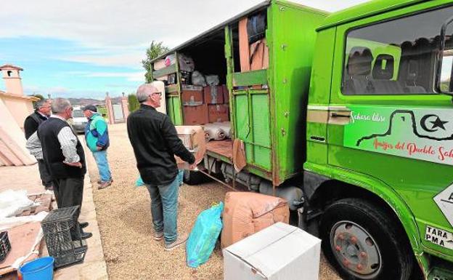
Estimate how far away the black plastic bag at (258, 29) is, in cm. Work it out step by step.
Endpoints: (256, 13), (256, 41)
True size ≈ 30.9 cm
Apparent size = 41 − 13 = 28 px
Focal length ≈ 250 px
Distance = focal length × true size / apparent size = 250 × 30.9 / 28 = 275.9 cm
